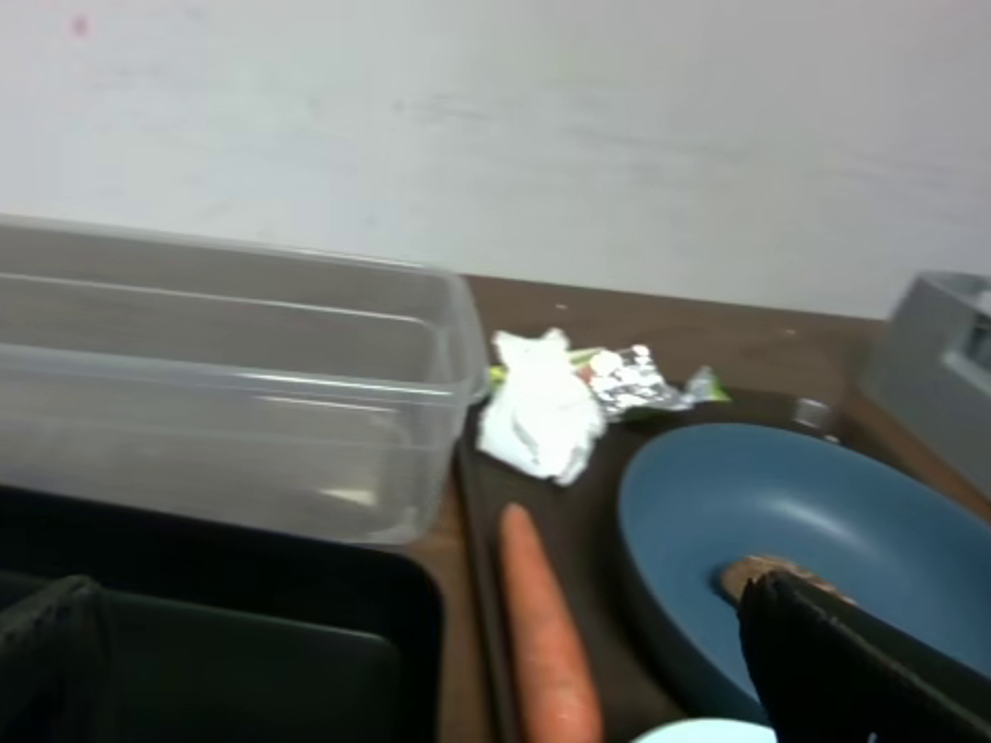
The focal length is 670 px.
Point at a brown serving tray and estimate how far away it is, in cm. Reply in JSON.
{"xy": [572, 508], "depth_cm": 36.6}
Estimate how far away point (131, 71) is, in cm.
51.7
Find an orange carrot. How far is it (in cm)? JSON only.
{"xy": [554, 680], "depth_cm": 24.4}
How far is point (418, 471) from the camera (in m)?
0.298
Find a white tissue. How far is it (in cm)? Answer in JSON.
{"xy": [544, 422], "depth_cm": 39.2}
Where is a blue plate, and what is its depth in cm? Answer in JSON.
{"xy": [738, 492], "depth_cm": 36.8}
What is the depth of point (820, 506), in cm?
36.5
